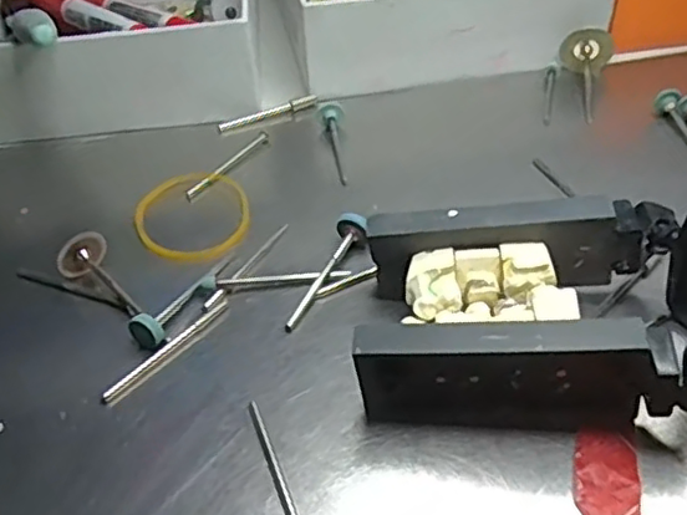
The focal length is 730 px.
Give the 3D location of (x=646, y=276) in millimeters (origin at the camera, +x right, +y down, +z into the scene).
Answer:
(87, 6, 210)

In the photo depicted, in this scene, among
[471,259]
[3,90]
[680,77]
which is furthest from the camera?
[680,77]

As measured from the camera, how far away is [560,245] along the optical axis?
0.19 meters

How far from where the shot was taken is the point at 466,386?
0.17m

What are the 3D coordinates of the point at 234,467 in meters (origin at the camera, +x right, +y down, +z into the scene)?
(-0.051, 0.098, 0.342)

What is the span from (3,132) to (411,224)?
18.7cm

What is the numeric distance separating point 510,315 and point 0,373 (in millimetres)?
216

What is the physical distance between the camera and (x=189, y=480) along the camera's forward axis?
329 millimetres

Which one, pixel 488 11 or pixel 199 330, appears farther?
pixel 488 11

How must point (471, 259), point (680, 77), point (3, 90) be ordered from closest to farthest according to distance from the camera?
point (471, 259), point (3, 90), point (680, 77)

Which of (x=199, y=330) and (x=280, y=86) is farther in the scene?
(x=280, y=86)

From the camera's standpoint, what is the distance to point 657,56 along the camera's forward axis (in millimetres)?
321

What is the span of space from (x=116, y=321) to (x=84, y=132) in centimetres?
8.9

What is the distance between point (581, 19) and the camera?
30.2 cm

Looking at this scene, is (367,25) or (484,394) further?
(367,25)

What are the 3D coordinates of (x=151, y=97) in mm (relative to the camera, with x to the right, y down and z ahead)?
(-75, -63, 285)

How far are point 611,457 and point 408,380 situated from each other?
0.162 ft

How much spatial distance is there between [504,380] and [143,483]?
0.675 ft

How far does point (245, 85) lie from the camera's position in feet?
0.95

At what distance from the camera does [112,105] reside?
0.29m

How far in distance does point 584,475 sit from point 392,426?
0.04 meters

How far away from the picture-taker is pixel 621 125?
1.054 ft

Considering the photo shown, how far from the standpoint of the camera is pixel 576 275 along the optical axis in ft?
0.65
